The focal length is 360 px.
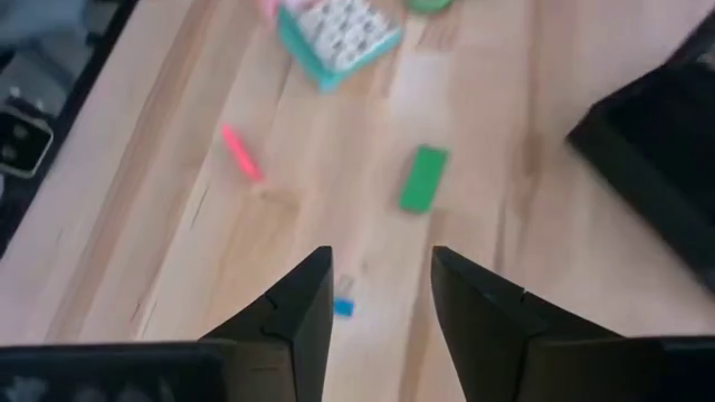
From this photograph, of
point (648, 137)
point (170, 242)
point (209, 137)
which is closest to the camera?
point (648, 137)

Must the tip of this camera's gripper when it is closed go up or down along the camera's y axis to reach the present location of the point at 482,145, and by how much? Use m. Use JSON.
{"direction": "up", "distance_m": 0.054}

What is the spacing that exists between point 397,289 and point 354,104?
140 millimetres

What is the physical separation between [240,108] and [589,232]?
0.262 m

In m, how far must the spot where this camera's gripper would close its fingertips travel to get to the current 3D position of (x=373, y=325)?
0.126

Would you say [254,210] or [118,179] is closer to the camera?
[254,210]

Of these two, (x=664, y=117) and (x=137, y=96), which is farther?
(x=137, y=96)

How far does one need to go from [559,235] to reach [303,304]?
0.664ft

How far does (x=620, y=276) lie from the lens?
207 millimetres

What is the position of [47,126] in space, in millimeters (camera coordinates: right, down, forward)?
(-263, -61, 307)

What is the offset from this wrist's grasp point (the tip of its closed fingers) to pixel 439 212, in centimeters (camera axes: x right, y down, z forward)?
(4.4, -0.9, 12.8)

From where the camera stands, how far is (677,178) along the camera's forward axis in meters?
0.216

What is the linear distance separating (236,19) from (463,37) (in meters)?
0.200

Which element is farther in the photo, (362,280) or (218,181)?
(218,181)

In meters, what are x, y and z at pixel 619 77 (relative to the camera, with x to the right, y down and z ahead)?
(0.182, -0.083, 0.248)

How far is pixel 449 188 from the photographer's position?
241mm

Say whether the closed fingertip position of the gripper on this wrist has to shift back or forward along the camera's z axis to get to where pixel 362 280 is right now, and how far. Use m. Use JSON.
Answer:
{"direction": "forward", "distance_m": 0.122}

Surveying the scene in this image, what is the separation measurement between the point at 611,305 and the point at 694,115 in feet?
0.407

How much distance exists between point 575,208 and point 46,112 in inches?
16.93

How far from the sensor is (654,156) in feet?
0.730

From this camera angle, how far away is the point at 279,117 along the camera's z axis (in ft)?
0.927

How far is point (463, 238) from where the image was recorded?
9.00 inches

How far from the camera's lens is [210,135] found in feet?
0.943

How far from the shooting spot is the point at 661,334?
194 mm

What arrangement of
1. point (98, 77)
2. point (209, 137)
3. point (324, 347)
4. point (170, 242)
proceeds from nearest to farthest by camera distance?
point (324, 347), point (170, 242), point (209, 137), point (98, 77)

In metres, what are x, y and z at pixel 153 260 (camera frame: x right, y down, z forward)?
(-0.145, 0.045, 0.259)

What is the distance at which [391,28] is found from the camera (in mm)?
286
